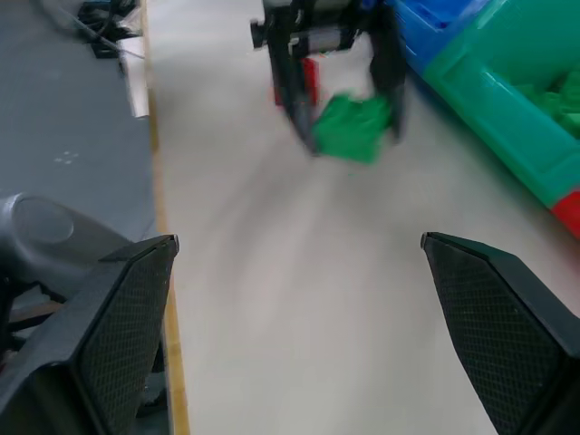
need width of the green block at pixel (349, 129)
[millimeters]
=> approx. 36 mm
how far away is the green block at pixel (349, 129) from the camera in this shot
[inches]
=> approx. 7.6 in
